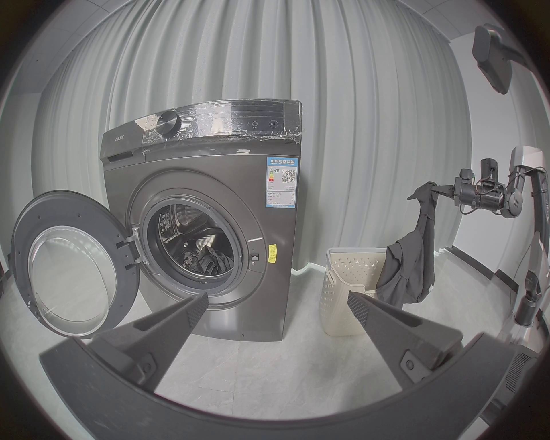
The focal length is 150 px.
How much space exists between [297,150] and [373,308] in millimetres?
303

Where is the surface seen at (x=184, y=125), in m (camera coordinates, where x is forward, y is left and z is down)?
(0.265, 0.200, -0.212)

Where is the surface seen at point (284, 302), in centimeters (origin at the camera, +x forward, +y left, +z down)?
(44.4, -3.1, 26.4)

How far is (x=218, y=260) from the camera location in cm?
58.1

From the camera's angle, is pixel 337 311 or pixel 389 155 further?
pixel 389 155

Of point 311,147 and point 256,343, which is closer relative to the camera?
point 256,343

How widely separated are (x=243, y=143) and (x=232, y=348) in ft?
2.48

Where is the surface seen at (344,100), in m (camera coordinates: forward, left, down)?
(0.691, -0.419, -0.719)

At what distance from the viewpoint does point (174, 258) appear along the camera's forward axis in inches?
19.91

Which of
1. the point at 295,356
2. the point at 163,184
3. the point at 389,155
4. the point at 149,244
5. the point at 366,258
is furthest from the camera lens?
the point at 389,155

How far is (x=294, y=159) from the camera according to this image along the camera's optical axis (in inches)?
11.93

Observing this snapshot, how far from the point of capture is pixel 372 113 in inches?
27.51

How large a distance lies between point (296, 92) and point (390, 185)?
2.863 ft

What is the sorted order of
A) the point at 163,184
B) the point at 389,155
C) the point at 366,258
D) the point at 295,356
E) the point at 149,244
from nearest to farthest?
1. the point at 163,184
2. the point at 149,244
3. the point at 295,356
4. the point at 366,258
5. the point at 389,155

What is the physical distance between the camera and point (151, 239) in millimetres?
392

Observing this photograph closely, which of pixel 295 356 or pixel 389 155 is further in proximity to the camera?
pixel 389 155

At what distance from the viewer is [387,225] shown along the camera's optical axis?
98.0 cm

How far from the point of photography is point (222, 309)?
45.4 cm

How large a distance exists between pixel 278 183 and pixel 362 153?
821mm

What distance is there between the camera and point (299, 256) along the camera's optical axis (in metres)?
1.01

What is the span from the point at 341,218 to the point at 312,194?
26.4 centimetres

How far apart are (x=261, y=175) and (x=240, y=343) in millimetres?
689

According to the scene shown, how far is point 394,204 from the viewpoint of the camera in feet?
3.05
